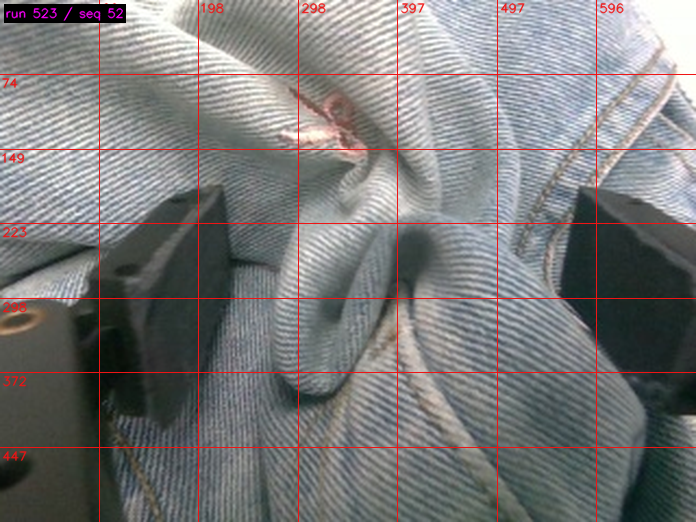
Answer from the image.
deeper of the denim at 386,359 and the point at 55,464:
The denim at 386,359
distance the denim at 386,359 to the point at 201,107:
2 inches
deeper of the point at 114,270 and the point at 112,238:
The point at 112,238
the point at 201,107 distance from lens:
3 inches
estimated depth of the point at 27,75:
3 inches
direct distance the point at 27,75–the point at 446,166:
3 inches
